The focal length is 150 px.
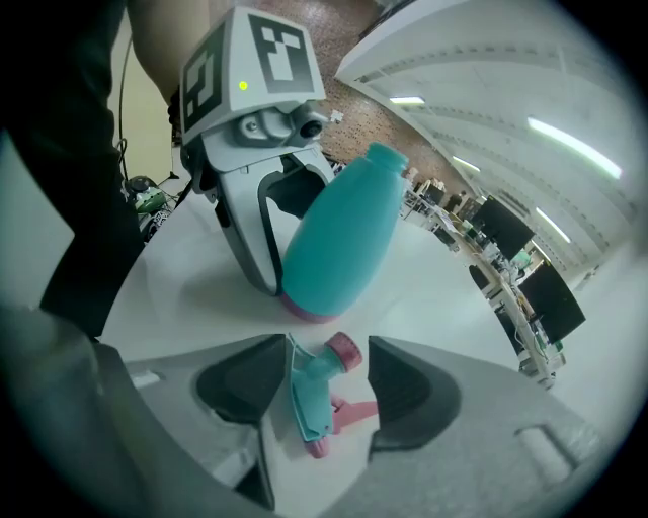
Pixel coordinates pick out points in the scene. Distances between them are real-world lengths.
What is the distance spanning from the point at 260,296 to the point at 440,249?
59.5cm

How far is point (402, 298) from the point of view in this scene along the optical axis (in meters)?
0.210

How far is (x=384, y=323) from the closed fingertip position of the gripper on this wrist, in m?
0.098

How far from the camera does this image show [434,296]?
0.249 meters

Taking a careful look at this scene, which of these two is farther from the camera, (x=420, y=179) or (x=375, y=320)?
(x=420, y=179)

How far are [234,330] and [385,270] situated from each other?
22.5 cm

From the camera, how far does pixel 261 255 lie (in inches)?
4.30

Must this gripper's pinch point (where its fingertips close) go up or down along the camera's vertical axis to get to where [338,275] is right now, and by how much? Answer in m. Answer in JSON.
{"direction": "up", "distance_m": 0.043}

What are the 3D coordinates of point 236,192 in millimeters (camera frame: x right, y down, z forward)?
(-66, -50, 99)

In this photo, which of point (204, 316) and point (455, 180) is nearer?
point (204, 316)

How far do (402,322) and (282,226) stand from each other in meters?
0.215

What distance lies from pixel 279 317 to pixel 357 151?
193.65 inches

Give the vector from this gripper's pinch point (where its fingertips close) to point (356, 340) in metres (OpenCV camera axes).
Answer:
(0.038, 0.026, 0.031)

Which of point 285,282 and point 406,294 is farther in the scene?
point 406,294

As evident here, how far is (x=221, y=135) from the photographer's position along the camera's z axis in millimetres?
85

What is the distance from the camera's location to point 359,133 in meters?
3.396

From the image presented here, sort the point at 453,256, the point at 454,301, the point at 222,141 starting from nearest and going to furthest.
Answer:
1. the point at 222,141
2. the point at 454,301
3. the point at 453,256

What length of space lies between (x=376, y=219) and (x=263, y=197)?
8.5 centimetres

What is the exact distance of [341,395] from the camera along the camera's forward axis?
9.7 cm

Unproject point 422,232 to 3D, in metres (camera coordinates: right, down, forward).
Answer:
(0.370, -0.107, 0.520)

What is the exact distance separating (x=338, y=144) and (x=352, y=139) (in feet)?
1.394

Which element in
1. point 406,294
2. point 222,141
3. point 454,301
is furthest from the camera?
point 454,301

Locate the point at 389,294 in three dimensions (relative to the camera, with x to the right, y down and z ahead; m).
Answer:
(0.090, 0.049, 0.205)

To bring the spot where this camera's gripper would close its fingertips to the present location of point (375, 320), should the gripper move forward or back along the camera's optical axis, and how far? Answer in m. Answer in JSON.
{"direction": "forward", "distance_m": 0.058}

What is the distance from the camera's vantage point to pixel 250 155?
0.332 feet

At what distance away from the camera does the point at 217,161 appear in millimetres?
87

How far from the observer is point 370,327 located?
0.155 m
